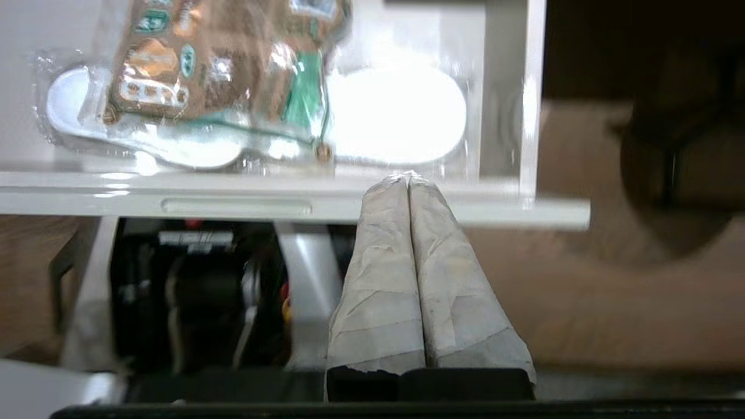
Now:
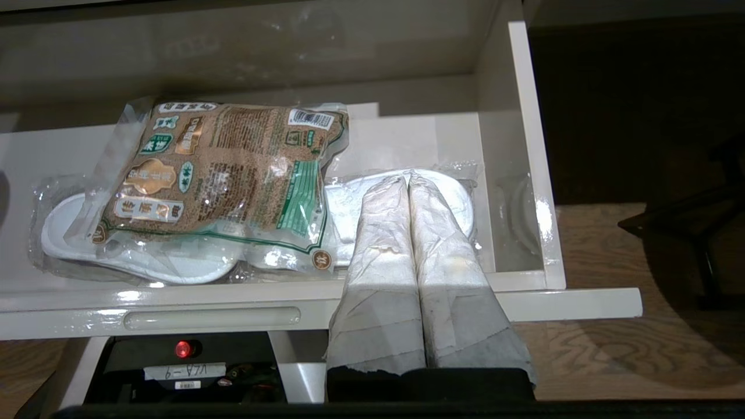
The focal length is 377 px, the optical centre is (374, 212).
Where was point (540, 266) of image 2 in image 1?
[516, 174]
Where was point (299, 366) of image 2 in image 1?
[298, 240]
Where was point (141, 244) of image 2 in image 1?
[150, 127]
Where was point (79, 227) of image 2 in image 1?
[88, 107]
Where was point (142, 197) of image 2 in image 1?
[145, 80]
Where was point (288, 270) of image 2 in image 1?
[292, 158]
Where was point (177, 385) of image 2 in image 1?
[189, 250]
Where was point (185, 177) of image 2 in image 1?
[186, 61]
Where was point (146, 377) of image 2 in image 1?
[161, 241]
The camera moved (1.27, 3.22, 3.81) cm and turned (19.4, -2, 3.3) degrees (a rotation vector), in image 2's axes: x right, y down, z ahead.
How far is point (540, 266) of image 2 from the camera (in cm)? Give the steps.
In image 1: (516, 174)
Lens distortion: small
With the camera's turn undone = (516, 174) rotated by (-19.4, 2, -3.3) degrees = (536, 295)
Parallax in y = 295 − 266 = 29 px
Pixels from centre = 295 − 212 = 83 px
Depth = (focal length × move down − pixels from centre × move ahead) ÷ parallax = (377 × 3.22 − 83 × 3.81) ÷ 29 = (1213.94 − 316.23) ÷ 29 = 897.71 ÷ 29 = 31.0 cm
